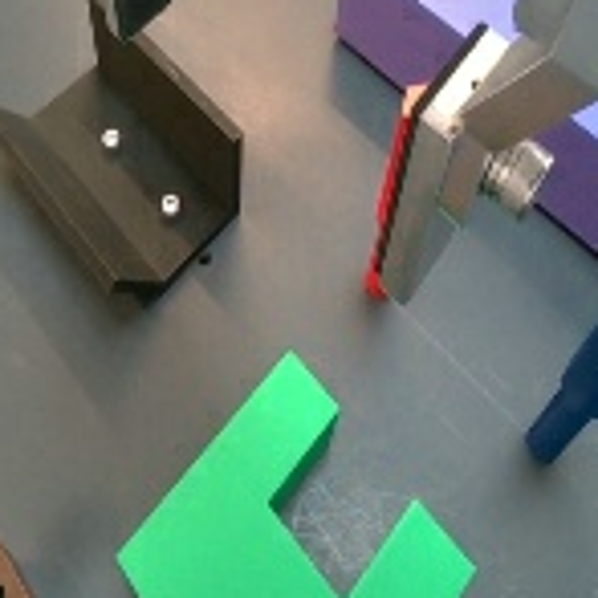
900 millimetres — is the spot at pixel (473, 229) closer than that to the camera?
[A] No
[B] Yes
B
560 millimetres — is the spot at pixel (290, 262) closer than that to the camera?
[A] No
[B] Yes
B
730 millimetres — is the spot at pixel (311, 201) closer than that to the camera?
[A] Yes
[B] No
A
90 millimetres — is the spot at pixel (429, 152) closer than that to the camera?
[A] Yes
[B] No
B
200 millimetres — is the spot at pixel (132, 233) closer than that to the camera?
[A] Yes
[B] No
B
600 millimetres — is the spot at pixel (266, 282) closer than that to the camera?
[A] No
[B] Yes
B
